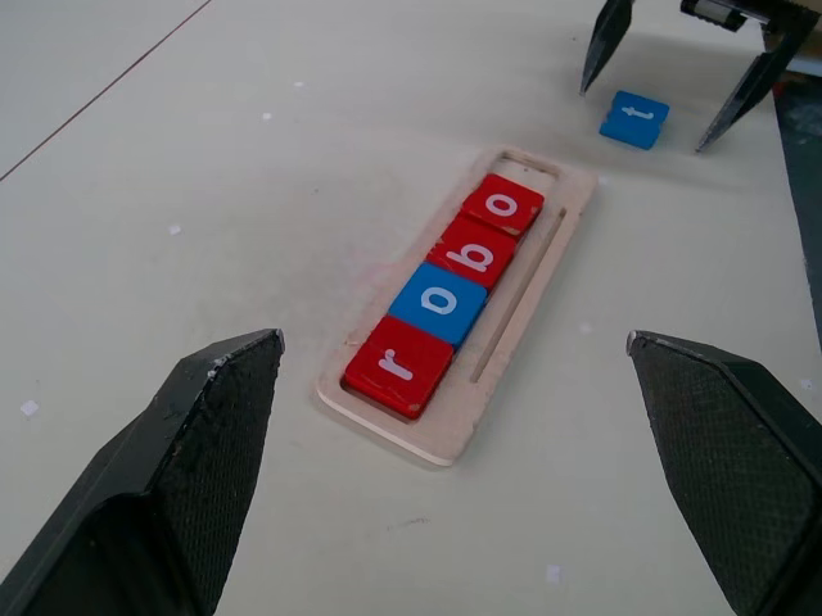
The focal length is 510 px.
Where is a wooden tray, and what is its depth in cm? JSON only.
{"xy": [438, 436], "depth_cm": 17.6}
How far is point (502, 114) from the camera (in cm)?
29.0
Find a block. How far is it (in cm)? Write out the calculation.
Location: (438, 302)
Edges: (406, 286), (474, 319)
Apparent size = √((474 − 406)² + (319 − 286)²) = 76 px
Physical size ≈ 3.1 cm
Depth = focal length × physical size / apparent size = 510 × 3.1 / 76 = 20.8 cm
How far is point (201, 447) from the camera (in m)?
0.068
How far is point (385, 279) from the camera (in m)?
0.219
